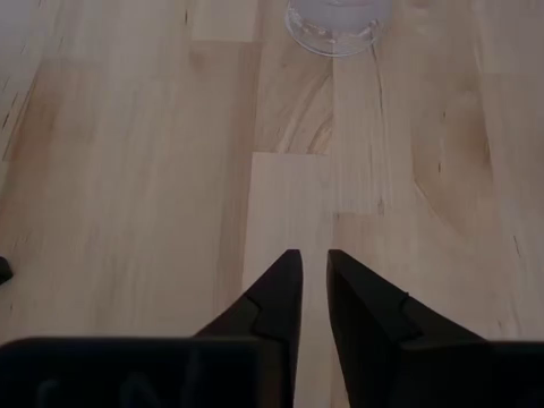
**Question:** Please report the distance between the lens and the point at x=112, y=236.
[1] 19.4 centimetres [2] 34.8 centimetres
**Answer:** 1

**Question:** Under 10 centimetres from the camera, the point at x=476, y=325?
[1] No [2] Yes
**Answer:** 1

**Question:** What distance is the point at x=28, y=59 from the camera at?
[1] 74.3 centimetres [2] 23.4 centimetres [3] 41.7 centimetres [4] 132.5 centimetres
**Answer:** 2

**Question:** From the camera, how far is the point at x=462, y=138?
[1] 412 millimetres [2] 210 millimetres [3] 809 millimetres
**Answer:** 2

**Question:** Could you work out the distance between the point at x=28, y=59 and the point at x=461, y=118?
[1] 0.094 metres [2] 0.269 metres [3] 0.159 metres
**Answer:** 2

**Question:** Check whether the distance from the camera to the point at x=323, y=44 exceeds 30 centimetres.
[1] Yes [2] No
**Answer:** 2

